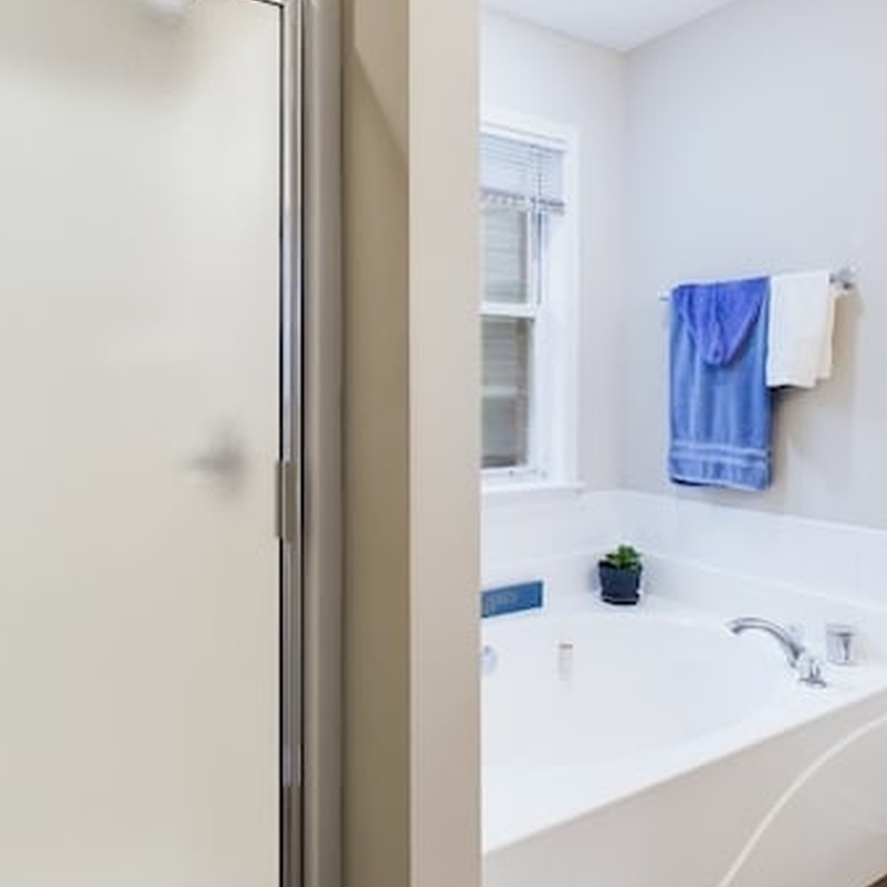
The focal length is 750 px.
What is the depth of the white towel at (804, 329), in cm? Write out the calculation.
Edge pixels: (807, 271), (802, 388)
Real size ≈ 33.7 cm
Apparent size = sqrt((807 - 802)^2 + (388 - 271)^2) = 117 px
Distance from the camera = focal length * real size / apparent size = 750 * 33.7 / 117 = 216.0 cm
